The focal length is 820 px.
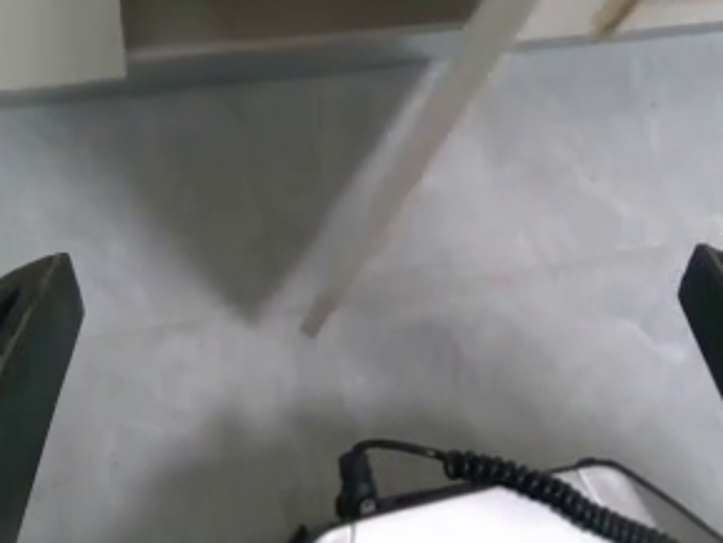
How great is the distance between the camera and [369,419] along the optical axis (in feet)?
2.745

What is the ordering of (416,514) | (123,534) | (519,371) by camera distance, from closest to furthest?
(416,514) < (123,534) < (519,371)

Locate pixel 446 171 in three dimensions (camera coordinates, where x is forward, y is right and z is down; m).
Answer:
(0.967, 0.098, -0.116)

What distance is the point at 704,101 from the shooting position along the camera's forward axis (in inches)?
42.52

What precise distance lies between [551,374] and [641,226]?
0.230 metres

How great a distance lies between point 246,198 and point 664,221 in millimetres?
504

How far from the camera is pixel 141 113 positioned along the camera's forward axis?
90.2 centimetres

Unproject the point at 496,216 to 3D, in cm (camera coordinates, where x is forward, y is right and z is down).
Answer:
(95.6, 15.5, -6.2)

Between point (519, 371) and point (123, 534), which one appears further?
point (519, 371)

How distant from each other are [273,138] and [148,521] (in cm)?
43.6

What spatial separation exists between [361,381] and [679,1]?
538 millimetres

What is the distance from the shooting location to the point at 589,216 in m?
0.983

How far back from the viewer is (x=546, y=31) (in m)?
0.929

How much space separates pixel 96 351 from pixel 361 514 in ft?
1.205

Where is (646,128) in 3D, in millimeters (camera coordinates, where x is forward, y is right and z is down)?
(1046, 356, -177)

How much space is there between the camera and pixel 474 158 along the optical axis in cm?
97.6

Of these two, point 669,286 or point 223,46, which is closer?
point 223,46

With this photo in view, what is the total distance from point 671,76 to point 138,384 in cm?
77.3

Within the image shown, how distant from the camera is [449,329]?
89.3cm

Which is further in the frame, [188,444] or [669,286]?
[669,286]

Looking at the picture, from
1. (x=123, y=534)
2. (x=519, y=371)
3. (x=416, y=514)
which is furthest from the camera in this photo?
(x=519, y=371)

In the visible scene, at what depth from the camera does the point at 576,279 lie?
950 mm

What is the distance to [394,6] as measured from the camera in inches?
34.56
